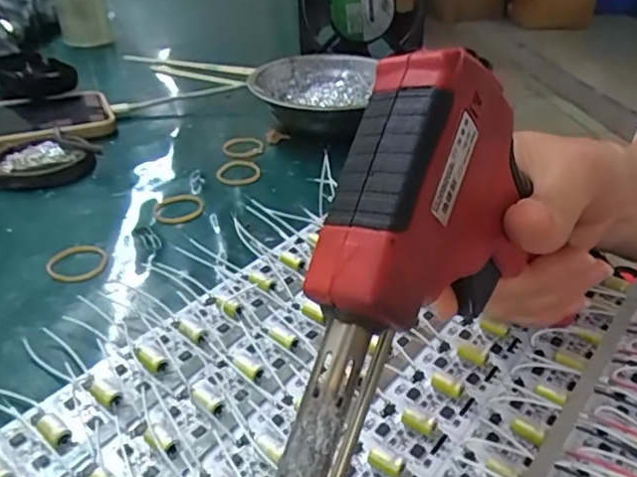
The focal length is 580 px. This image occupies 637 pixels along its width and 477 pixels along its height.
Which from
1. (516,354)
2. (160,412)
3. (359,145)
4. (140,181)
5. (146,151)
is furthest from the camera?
(146,151)

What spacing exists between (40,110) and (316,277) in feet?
1.483

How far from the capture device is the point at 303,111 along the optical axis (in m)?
0.415

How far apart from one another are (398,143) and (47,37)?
686 mm

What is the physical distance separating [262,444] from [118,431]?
0.058m

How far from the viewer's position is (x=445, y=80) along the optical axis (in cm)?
16.3

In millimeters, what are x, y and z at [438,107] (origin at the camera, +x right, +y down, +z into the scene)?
(34, -37, 161)

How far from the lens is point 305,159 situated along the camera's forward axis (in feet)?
1.357

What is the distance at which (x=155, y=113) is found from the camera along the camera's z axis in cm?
51.2

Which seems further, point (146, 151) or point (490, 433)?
point (146, 151)

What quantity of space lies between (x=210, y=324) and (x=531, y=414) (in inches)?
5.72

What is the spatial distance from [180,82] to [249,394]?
441 mm

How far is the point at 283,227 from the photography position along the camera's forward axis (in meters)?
0.333

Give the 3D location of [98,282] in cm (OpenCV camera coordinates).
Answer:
(-11.6, 2.3, 30.6)

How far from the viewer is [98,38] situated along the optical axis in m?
0.678

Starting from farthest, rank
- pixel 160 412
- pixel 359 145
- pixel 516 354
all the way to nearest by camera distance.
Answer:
1. pixel 516 354
2. pixel 160 412
3. pixel 359 145

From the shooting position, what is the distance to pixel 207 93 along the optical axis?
1.687 feet

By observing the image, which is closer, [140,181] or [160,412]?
[160,412]

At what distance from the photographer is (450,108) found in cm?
16.3

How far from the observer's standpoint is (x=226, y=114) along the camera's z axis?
0.522 m

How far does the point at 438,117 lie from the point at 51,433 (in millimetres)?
179

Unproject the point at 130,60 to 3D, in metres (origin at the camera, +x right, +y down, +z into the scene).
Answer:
(-0.198, -0.189, 0.615)
